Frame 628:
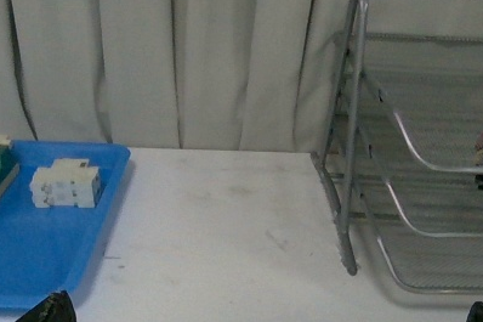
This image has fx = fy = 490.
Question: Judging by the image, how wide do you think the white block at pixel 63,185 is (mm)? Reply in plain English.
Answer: 84 millimetres, roughly.

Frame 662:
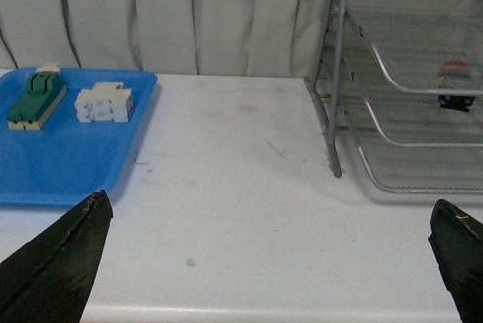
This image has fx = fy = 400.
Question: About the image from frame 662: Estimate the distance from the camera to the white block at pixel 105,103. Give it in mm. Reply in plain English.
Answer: Its depth is about 594 millimetres.

